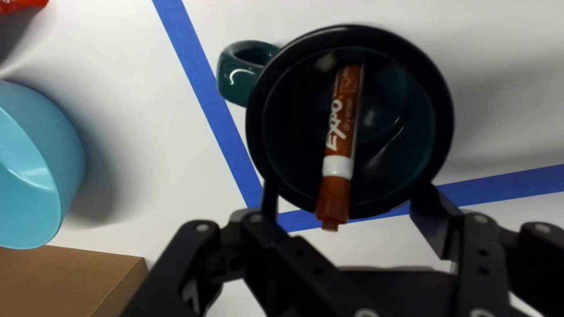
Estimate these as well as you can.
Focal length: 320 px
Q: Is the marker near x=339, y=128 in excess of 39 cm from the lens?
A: no
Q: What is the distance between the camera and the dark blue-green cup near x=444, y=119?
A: around 14.8 cm
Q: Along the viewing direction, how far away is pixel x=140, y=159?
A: around 31.7 cm
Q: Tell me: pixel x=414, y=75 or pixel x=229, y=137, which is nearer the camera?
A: pixel x=414, y=75
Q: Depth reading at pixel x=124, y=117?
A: around 29.8 cm
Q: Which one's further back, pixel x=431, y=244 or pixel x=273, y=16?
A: pixel x=273, y=16
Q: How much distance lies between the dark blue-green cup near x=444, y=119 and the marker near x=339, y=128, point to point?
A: around 5.4 cm
